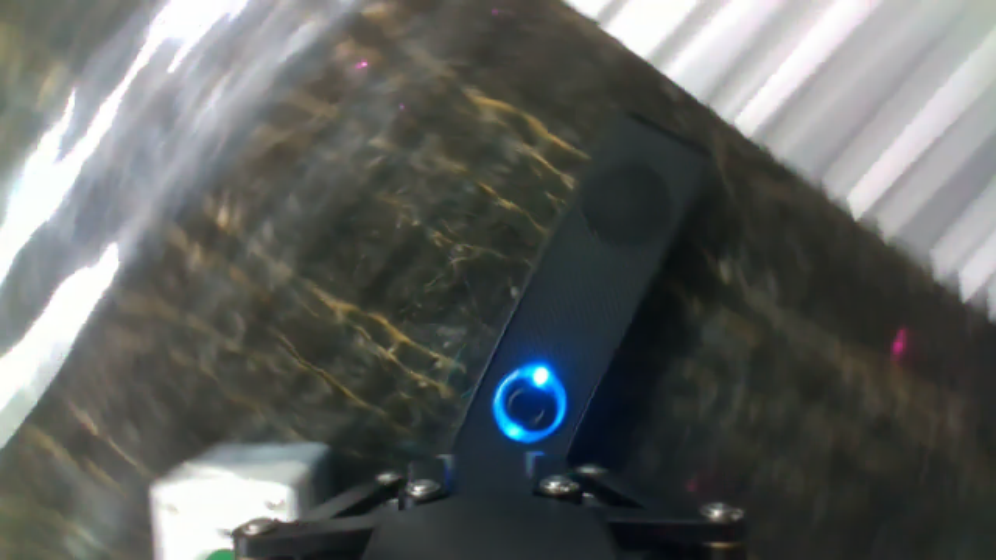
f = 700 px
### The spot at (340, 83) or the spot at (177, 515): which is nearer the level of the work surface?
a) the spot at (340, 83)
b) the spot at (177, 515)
a

